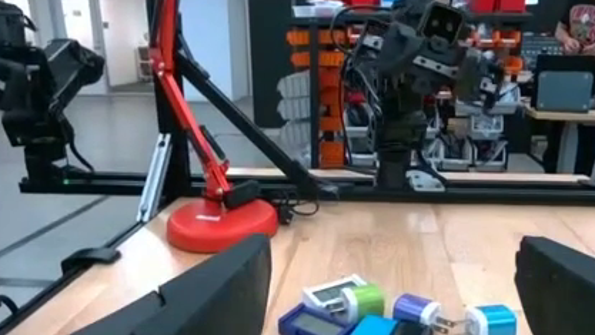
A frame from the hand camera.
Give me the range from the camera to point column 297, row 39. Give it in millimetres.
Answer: ~2747 millimetres
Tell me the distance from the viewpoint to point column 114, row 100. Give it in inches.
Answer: ~217.2 inches
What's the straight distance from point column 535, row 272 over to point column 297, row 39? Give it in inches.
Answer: ~109.0 inches
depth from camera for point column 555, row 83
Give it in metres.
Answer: ~2.112 metres
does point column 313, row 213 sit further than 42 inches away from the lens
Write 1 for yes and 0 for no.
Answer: 0
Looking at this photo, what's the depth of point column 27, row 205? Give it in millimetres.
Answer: ~3142 millimetres
